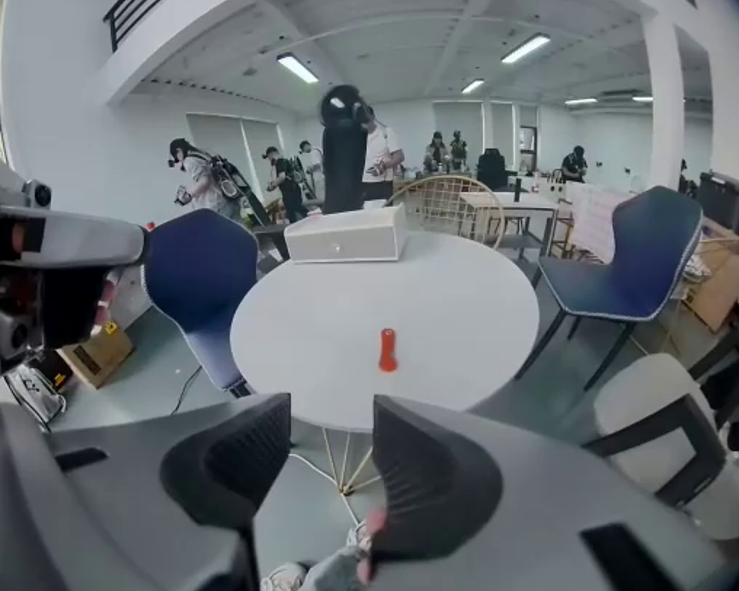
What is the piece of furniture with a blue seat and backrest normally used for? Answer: It is normally used for a person to sit on.
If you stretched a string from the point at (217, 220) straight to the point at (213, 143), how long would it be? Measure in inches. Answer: 139 inches
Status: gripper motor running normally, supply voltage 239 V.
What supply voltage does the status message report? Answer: 239 V
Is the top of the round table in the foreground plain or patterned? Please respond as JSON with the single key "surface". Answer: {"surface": "plain"}
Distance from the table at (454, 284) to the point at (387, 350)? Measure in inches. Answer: 6 inches
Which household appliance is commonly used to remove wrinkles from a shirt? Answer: A clothes iron
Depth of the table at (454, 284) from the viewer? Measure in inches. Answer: 13 inches
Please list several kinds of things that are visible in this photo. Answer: Tables, chairs, people, ceiling lights, cardboard box
